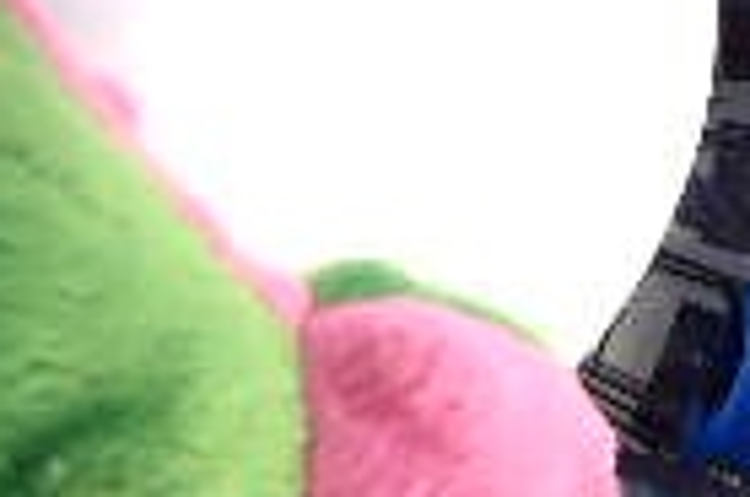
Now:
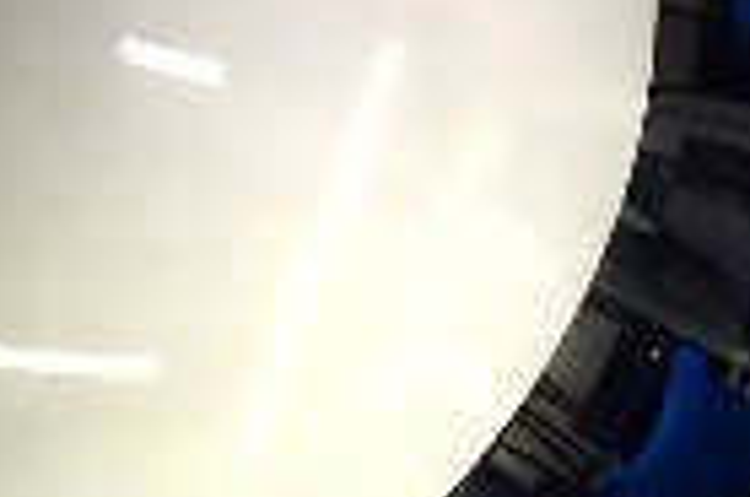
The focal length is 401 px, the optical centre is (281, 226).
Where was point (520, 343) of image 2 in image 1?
[691, 25]
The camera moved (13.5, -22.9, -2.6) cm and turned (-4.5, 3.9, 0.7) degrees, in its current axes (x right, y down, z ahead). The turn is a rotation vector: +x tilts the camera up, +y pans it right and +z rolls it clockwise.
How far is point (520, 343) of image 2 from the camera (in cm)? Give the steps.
Same point in image 1: (691, 25)
Lens distortion: too large to triangulate
Depth by eye ≈ 21.1 cm
